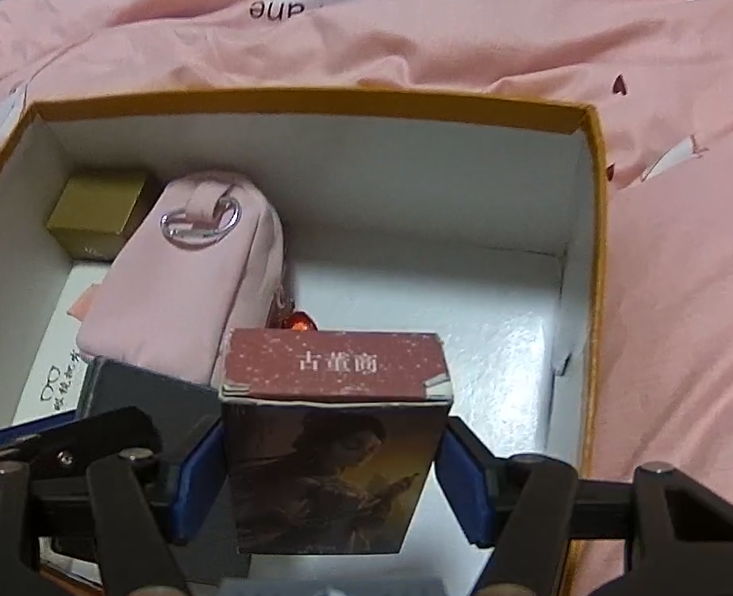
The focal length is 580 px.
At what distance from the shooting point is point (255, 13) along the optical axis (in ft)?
1.530

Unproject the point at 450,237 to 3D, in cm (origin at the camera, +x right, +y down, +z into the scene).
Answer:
(4.5, -3.2, 31.8)

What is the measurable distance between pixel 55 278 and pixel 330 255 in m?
0.168

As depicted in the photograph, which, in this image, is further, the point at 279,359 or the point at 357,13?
the point at 357,13

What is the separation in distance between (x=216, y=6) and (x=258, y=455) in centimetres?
47.1

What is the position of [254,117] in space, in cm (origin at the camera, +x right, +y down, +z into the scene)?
(-5.2, -8.4, 26.6)

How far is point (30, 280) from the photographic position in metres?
0.305

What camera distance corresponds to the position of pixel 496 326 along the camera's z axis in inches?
11.77

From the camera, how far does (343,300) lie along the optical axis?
1.048ft

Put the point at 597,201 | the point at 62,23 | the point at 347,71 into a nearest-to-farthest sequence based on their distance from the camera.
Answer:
1. the point at 597,201
2. the point at 347,71
3. the point at 62,23

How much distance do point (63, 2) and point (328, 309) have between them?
0.435 m

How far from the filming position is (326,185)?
0.302m

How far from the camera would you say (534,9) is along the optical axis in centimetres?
38.4

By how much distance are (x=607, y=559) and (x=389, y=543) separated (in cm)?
8.6

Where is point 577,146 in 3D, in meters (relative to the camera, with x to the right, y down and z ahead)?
(0.089, -0.063, 0.234)

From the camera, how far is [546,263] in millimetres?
308

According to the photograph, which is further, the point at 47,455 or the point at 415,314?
the point at 415,314

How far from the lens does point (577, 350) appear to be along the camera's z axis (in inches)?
8.06

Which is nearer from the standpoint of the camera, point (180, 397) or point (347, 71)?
point (180, 397)

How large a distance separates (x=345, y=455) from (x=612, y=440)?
134mm

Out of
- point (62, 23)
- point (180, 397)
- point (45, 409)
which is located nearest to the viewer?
point (180, 397)

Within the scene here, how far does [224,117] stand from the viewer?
0.271 metres

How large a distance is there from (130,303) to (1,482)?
8.29 inches
